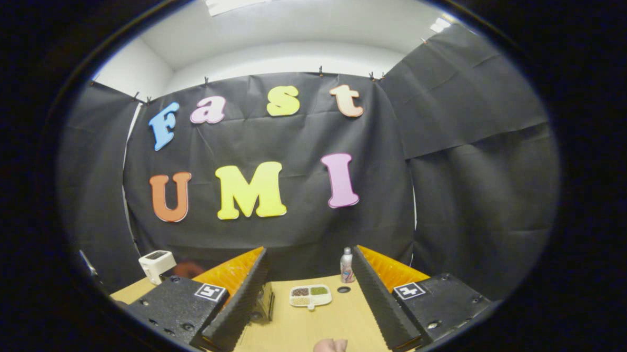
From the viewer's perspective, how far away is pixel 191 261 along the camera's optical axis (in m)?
0.602

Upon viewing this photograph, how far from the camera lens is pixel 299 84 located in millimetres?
1010

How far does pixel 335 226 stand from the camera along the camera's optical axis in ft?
2.771

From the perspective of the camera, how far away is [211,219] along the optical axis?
2.315ft

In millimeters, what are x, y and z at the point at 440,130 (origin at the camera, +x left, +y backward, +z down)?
(-686, -688, -291)

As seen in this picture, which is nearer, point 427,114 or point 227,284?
point 227,284

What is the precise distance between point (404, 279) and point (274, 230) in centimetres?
78.2

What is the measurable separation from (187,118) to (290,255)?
1.111m

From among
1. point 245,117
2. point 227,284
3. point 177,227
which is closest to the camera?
point 227,284

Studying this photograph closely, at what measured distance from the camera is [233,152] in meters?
0.823

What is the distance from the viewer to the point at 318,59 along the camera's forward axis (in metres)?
1.189

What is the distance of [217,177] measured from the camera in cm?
76.6

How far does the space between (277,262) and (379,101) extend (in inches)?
52.62

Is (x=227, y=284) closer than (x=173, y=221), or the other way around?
(x=227, y=284)

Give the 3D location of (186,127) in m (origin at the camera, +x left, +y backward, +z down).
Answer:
(0.771, -0.778, -0.350)

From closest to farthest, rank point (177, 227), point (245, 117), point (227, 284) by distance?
1. point (227, 284)
2. point (177, 227)
3. point (245, 117)

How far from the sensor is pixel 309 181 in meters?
0.873

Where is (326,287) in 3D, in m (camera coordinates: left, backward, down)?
(-0.059, -0.545, 0.509)

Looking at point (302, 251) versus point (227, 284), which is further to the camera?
point (302, 251)

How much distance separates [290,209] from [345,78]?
1.128 m

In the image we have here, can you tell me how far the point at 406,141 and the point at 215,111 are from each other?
4.024ft

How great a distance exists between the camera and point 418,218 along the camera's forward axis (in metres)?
0.832

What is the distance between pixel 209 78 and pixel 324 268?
1.684 metres
